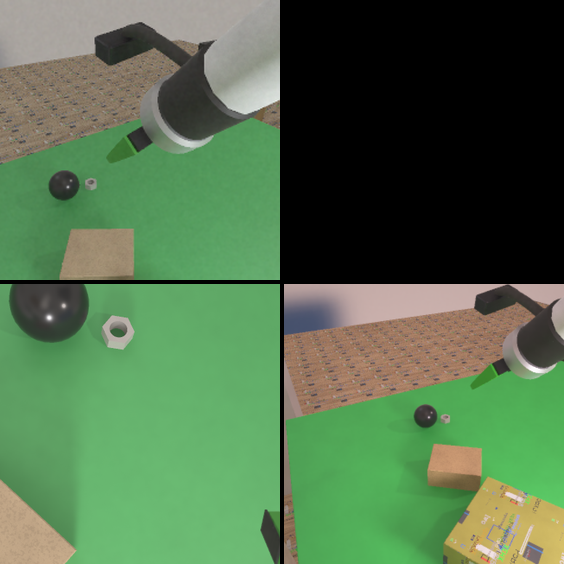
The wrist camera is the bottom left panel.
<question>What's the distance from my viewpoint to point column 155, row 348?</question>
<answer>Approximately 15.6 inches.</answer>
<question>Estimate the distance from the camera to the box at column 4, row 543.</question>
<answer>Looks like 11.1 inches.</answer>
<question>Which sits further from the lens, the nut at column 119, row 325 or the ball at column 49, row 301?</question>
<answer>The more distant is the nut.</answer>
